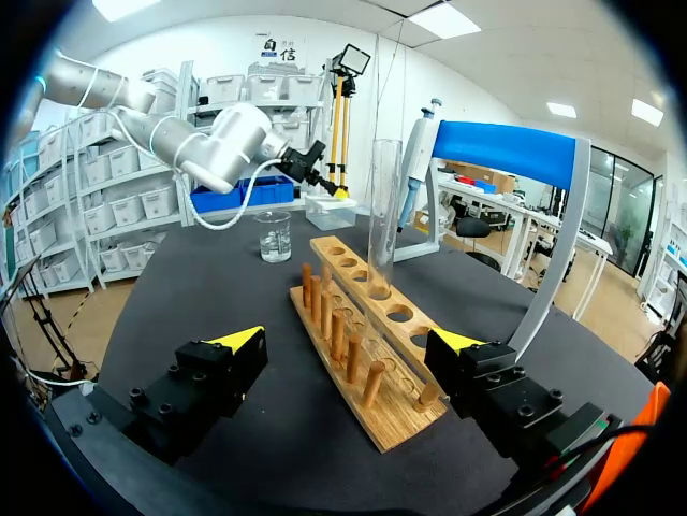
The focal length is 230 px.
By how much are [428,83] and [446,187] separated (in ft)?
6.362

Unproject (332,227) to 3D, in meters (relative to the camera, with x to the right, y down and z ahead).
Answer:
(-0.041, -0.061, 0.576)

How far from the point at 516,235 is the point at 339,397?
1.821 m

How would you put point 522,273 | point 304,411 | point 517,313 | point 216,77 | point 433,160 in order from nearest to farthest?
point 304,411, point 517,313, point 433,160, point 216,77, point 522,273

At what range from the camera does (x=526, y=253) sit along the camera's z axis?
2424 millimetres

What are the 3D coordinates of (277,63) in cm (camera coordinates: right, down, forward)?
(-71.3, -188.6, 161.7)

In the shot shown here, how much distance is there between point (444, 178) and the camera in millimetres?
2010

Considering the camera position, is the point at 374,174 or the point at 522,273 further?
the point at 522,273

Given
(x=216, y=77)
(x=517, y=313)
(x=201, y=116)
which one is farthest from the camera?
(x=201, y=116)

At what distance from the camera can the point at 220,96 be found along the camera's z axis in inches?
47.00

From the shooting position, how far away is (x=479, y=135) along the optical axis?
24.6 centimetres

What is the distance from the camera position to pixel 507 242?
110.39 inches

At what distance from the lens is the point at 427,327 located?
0.505 feet

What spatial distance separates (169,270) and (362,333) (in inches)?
15.60

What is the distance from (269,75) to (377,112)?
1448mm

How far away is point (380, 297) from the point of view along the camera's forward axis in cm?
18.5

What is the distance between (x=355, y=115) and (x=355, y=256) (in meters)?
2.526

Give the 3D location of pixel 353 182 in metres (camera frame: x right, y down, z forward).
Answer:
(0.065, -0.812, 2.588)

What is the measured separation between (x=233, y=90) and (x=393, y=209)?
1.818 metres

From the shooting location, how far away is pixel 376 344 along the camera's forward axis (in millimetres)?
214

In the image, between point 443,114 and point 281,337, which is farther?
point 443,114

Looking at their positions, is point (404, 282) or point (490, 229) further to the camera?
point (490, 229)

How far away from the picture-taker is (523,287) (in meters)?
0.345
